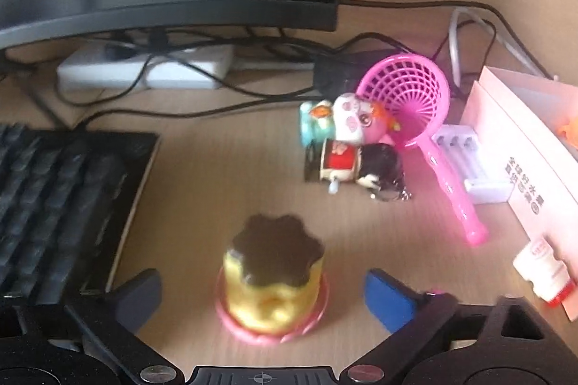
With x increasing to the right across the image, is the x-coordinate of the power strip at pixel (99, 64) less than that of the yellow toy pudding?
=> yes
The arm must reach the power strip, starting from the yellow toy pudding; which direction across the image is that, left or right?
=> left
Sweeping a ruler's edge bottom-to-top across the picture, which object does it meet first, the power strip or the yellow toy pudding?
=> the yellow toy pudding
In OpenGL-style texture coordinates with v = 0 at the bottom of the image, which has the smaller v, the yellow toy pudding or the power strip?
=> the yellow toy pudding
